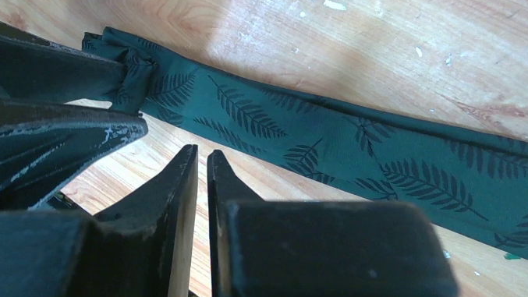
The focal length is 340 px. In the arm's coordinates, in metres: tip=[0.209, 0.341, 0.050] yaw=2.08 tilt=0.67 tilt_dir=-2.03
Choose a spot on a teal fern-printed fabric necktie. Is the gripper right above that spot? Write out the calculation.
Teal fern-printed fabric necktie: at (472, 175)
Going straight down, the gripper lands at: (224, 131)
Error right in the picture ≈ 0.105 m
Error up in the picture ≈ 0.000 m
Picture right, in the arm's axes = (cos(yaw), sin(yaw)) = (cos(2.08), sin(2.08)) = (-0.487, 0.873)
Picture up, in the arm's axes = (-sin(yaw), cos(yaw)) = (-0.873, -0.487)
Move = error right × picture right + error up × picture up = 0.105 × (-0.487, 0.873) + 0.000 × (-0.873, -0.487) = (-0.051, 0.092) m
Target = tip + move = (0.209, 0.341) + (-0.051, 0.092) = (0.158, 0.433) m
Length of the move = √((-0.051)² + 0.092²) = 0.105 m
Lined up (within 0.02 m)? 0.105 ≥ 0.02, so no
